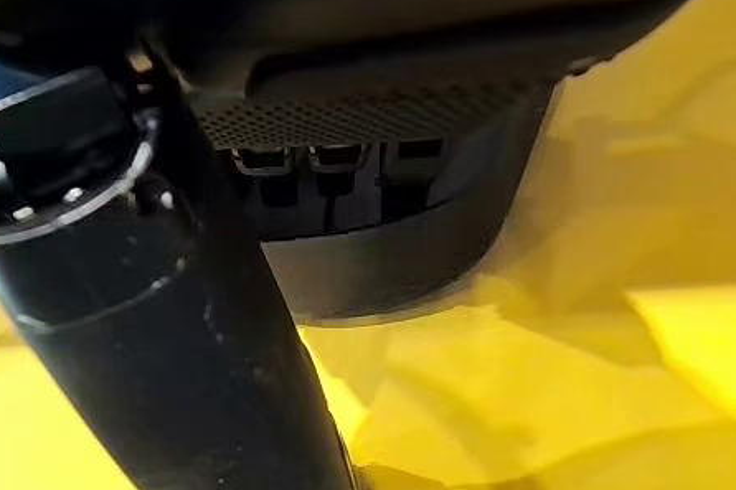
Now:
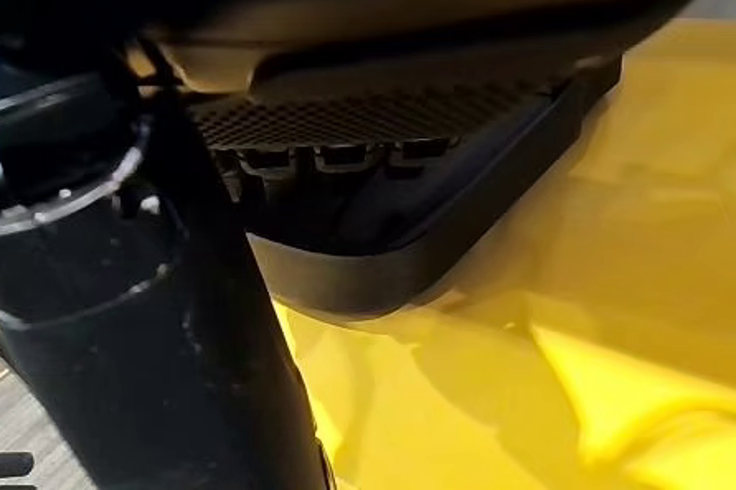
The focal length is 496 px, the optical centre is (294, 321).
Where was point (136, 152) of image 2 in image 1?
on the gripper
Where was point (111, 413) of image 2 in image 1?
on the gripper
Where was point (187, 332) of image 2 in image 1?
on the gripper
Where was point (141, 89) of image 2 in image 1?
on the gripper
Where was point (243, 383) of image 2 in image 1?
on the gripper
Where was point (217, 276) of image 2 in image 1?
on the gripper
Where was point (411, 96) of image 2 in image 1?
on the gripper
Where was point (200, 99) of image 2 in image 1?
on the gripper
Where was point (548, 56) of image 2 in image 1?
on the gripper
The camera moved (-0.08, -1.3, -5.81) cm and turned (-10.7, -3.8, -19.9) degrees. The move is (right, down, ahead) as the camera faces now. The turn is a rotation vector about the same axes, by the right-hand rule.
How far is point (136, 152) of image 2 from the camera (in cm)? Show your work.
In image 1: it moves with the camera, so can't triangulate
Estimated depth ≈ 5.5 cm
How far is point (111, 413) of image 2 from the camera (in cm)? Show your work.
In image 1: it moves with the camera, so can't triangulate
Estimated depth ≈ 6.3 cm
